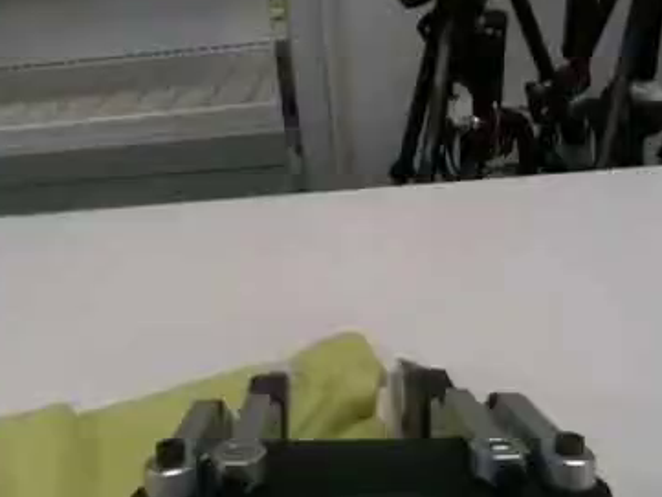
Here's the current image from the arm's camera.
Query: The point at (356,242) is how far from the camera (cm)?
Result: 32.4 centimeters
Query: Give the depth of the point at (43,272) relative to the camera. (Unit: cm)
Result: 33.0 centimeters
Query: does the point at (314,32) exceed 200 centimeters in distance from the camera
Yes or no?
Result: no
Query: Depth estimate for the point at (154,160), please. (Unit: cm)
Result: 117.8 centimeters
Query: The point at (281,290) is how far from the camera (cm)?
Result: 29.3 centimeters
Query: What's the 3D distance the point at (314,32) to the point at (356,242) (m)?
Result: 0.880 meters
